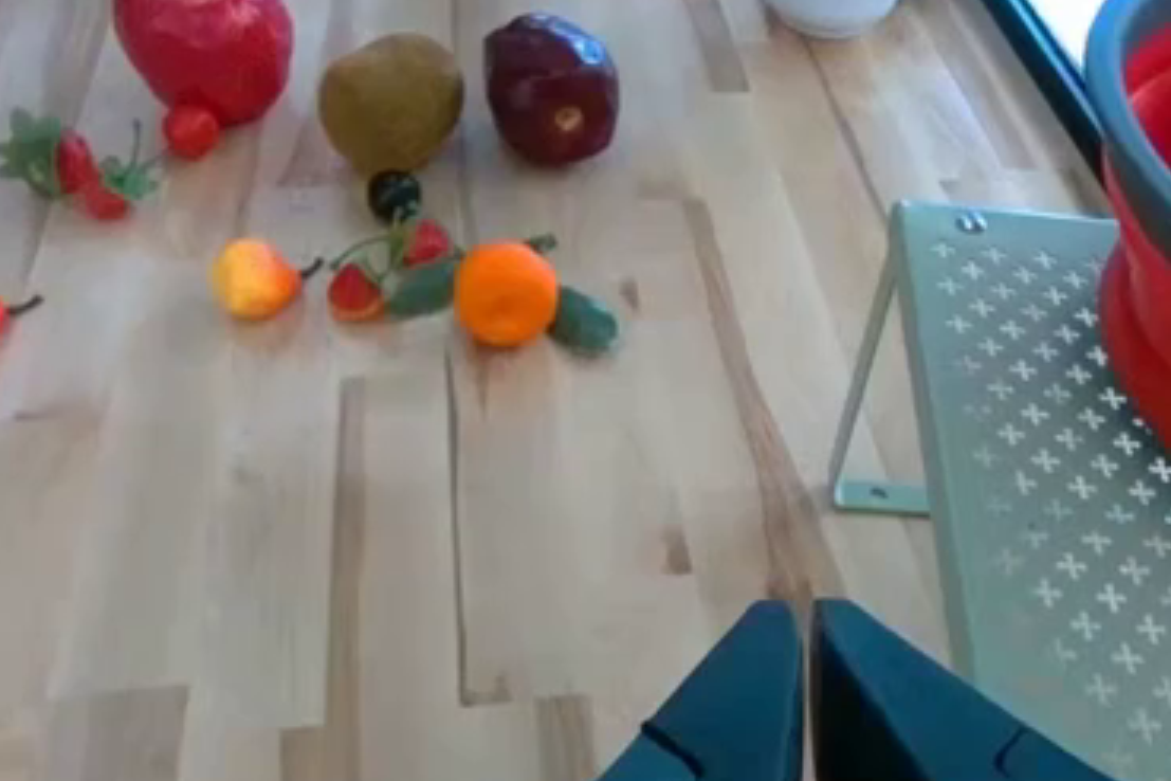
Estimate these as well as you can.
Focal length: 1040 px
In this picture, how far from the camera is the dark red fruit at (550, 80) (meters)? 0.486 m
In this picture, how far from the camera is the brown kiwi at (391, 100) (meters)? 0.477 m
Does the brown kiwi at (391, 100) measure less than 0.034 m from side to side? no
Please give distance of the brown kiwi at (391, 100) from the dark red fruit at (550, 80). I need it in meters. 0.074 m
